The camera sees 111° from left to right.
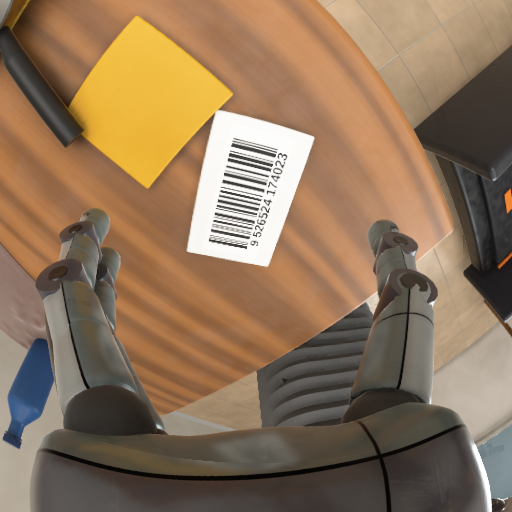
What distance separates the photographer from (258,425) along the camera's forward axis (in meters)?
2.25

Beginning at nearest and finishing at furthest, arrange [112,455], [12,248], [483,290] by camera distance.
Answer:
1. [112,455]
2. [12,248]
3. [483,290]

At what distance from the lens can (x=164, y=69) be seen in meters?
0.15

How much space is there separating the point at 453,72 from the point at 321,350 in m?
1.19

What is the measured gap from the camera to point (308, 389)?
43.5cm

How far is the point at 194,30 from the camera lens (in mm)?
139

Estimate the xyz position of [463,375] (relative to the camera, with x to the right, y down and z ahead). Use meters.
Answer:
(2.003, 1.154, 1.804)

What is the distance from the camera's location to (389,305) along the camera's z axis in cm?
7.5

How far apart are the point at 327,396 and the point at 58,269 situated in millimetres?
467

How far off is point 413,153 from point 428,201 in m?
0.06

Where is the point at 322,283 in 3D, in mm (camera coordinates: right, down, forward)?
(72, 30, 280)

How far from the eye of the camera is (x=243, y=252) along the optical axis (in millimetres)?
246

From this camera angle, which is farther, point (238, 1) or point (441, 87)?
point (441, 87)

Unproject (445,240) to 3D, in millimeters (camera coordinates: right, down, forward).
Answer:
(1016, -83, 1160)

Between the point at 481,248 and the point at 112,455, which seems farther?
the point at 481,248

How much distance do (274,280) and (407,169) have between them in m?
0.17

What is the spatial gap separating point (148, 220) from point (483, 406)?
2845 millimetres

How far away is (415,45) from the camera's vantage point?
2.108 feet

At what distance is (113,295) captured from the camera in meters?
0.10

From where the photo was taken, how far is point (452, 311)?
5.005 feet

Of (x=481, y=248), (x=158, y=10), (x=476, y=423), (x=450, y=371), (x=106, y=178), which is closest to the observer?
(x=158, y=10)

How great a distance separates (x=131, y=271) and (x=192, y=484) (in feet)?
0.85
